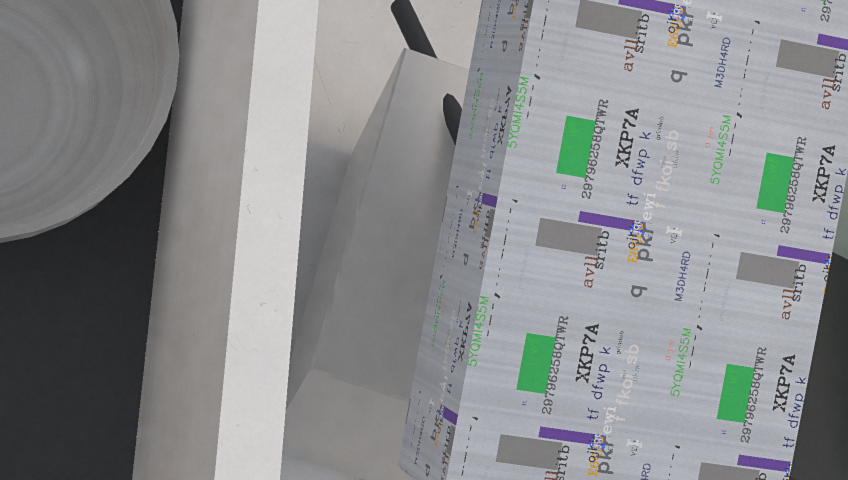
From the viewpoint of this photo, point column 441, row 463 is 19.9 in away.
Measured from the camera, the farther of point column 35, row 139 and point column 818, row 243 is point column 35, row 139.
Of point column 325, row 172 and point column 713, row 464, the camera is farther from point column 325, row 172.
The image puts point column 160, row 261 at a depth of 26.1 in.
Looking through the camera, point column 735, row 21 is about 20.0 in away.
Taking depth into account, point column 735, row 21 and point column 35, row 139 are 10.4 in apart.
